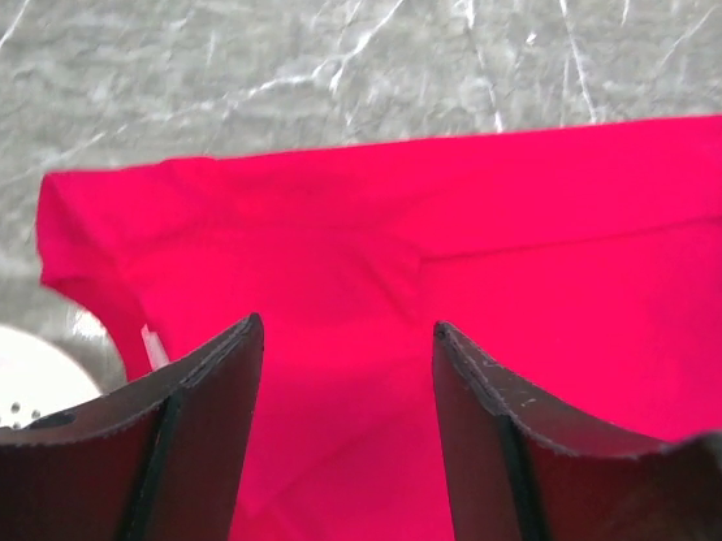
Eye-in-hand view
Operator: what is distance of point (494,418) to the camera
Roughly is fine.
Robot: 8 cm.
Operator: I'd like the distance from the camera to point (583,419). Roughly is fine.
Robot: 8 cm.
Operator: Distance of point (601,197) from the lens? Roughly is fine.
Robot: 44 cm.
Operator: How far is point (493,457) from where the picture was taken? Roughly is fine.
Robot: 8 cm.
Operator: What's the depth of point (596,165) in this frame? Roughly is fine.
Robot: 44 cm.
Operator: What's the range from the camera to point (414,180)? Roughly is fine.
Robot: 40 cm.
